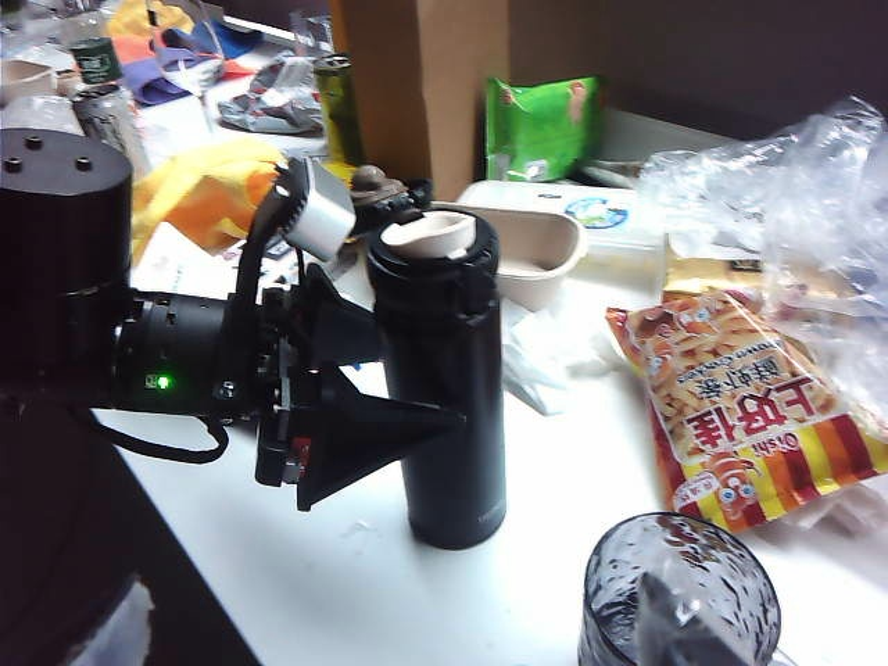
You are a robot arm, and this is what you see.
Prompt: If an object at the centre and the striped snack packet at (x=756, y=437) were listed from right to left, would the striped snack packet at (x=756, y=437) be listed after or before the centre object?
Response: before

Prompt: For someone behind the camera facing the same way, is the cup on their left-hand side?
Response: no

Prompt: Going by the picture, should the striped snack packet at (x=756, y=437) be shifted right or left to make it more off-centre?
Response: right

Prompt: Splitting the photo down the middle, which half would be wrong to throw away if the cup is needed, left or right?
Response: right

